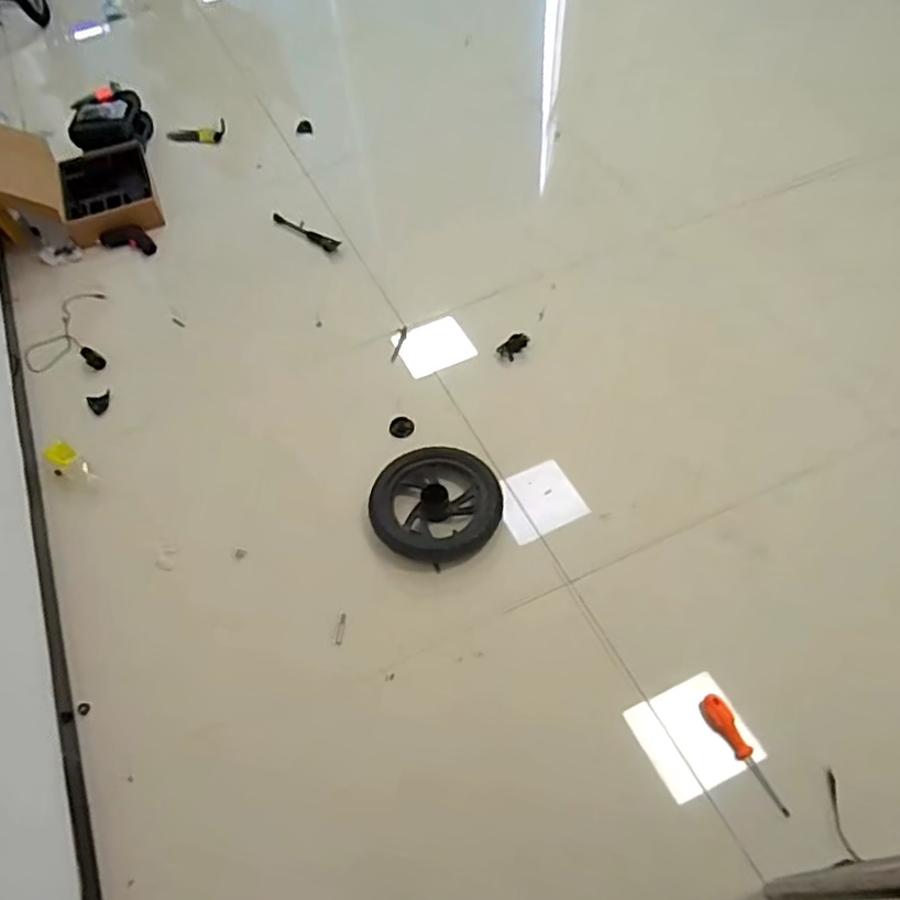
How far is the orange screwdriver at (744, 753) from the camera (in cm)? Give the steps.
Edges: (703, 697), (789, 812)
Physical span across the view ≈ 23.3 cm
Apparent span = √((789 − 703)² + (812 − 697)²) = 144 px
Focal length ≈ 640 px
Distance from the camera = focal length × physical span / apparent span = 640 × 23.3 / 144 = 103.6 cm
